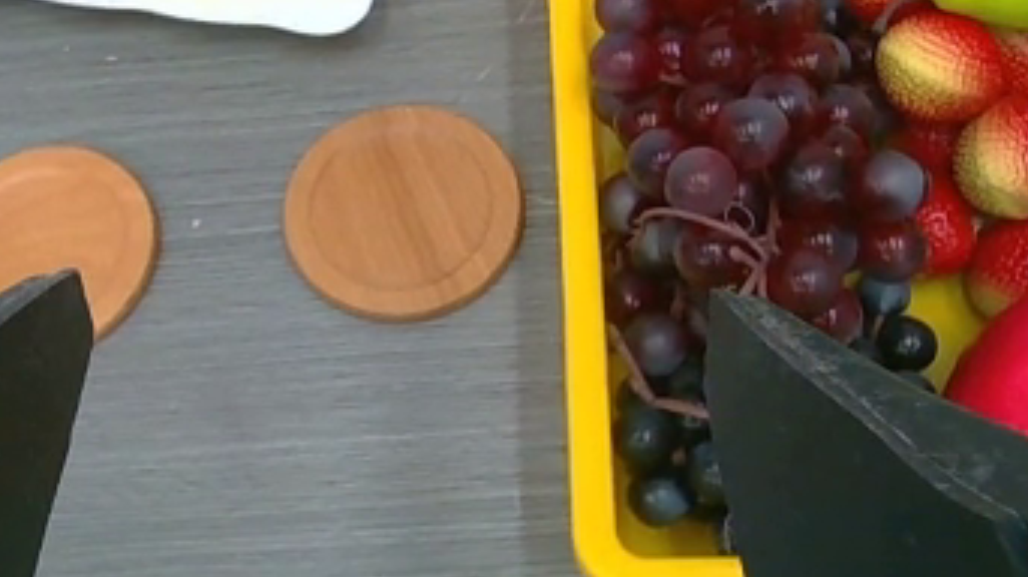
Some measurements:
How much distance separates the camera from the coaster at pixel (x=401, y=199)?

From where the picture was taken, the coaster at pixel (x=401, y=199) is about 17.4 in away.

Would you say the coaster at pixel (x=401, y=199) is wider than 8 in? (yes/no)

no

